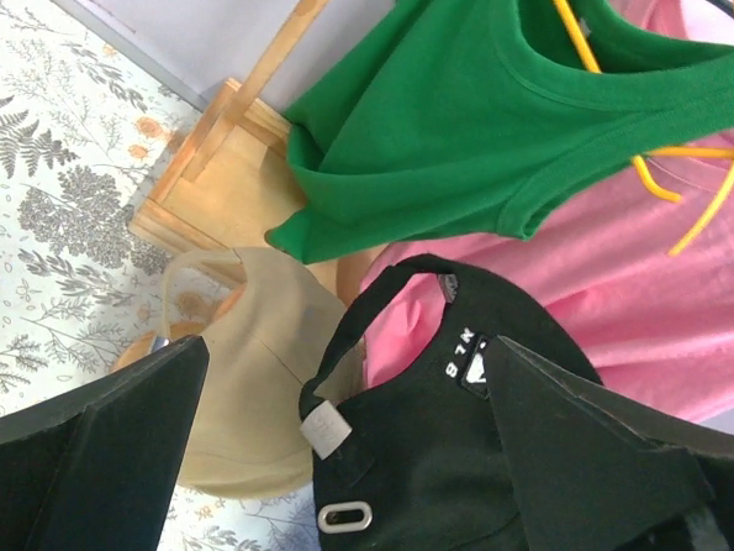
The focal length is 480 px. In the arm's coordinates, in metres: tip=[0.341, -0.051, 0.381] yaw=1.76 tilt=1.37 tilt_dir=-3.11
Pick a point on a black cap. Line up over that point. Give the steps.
Black cap: pixel (452, 478)
Where the gripper would land: (85, 447)
Error right in the picture ≈ 0.077 m
Error up in the picture ≈ -0.035 m
Picture right, in the arm's axes = (cos(yaw), sin(yaw)) = (cos(1.76), sin(1.76)) = (-0.188, 0.982)
Picture up, in the arm's axes = (-sin(yaw), cos(yaw)) = (-0.982, -0.188)
Move = error right × picture right + error up × picture up = 0.077 × (-0.188, 0.982) + (-0.035) × (-0.982, -0.188) = (0.020, 0.082) m
New position = tip + move = (0.341, -0.051) + (0.020, 0.082) = (0.361, 0.031) m
Length of the move = √(0.020² + 0.082²) = 0.084 m
Lined up already (within 0.02 m)? 0.084 ≥ 0.02, so no
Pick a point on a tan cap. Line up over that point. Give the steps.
Tan cap: pixel (248, 378)
Where the gripper would land: (85, 447)
Error right in the picture ≈ 0.042 m
Error up in the picture ≈ 0.026 m
Picture right, in the arm's axes = (cos(yaw), sin(yaw)) = (cos(1.76), sin(1.76)) = (-0.188, 0.982)
Picture up, in the arm's axes = (-sin(yaw), cos(yaw)) = (-0.982, -0.188)
Move = error right × picture right + error up × picture up = 0.042 × (-0.188, 0.982) + 0.026 × (-0.982, -0.188) = (-0.033, 0.036) m
New position = tip + move = (0.341, -0.051) + (-0.033, 0.036) = (0.308, -0.015) m
Length of the move = √((-0.033)² + 0.036²) = 0.049 m
Lined up already (within 0.02 m)? 0.049 ≥ 0.02, so no
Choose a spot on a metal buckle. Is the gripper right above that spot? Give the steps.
Metal buckle: pixel (347, 518)
Where the gripper would land: (85, 447)
Error right in the picture ≈ 0.048 m
Error up in the picture ≈ -0.050 m
Picture right, in the arm's axes = (cos(yaw), sin(yaw)) = (cos(1.76), sin(1.76)) = (-0.188, 0.982)
Picture up, in the arm's axes = (-sin(yaw), cos(yaw)) = (-0.982, -0.188)
Move = error right × picture right + error up × picture up = 0.048 × (-0.188, 0.982) + (-0.050) × (-0.982, -0.188) = (0.040, 0.057) m
New position = tip + move = (0.341, -0.051) + (0.040, 0.057) = (0.381, 0.006) m
Length of the move = √(0.040² + 0.057²) = 0.070 m
Lined up (within 0.02 m)? 0.070 ≥ 0.02, so no
